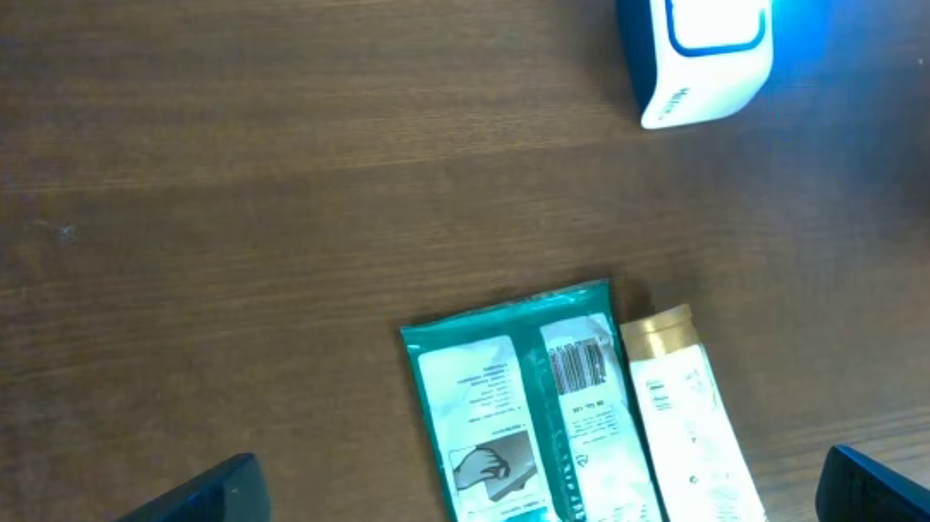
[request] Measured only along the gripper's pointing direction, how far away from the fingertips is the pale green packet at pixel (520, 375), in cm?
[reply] 22.8 centimeters more.
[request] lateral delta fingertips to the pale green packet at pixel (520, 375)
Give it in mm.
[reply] 18 millimeters to the left.
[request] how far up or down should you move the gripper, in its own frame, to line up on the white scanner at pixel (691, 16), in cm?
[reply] The gripper should go 7.0 centimeters up.
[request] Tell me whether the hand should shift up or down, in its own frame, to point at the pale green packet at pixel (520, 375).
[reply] It's down.
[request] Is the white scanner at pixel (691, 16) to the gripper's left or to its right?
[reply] Looks like right.
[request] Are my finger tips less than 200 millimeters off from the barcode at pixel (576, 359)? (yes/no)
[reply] no
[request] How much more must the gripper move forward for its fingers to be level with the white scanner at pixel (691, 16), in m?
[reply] Still 0.335 meters.
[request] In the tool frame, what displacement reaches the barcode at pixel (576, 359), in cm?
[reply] The gripper should go 1.9 centimeters to the right, 13.7 centimeters down and 24.2 centimeters forward.
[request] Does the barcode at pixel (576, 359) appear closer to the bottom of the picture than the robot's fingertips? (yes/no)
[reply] No.
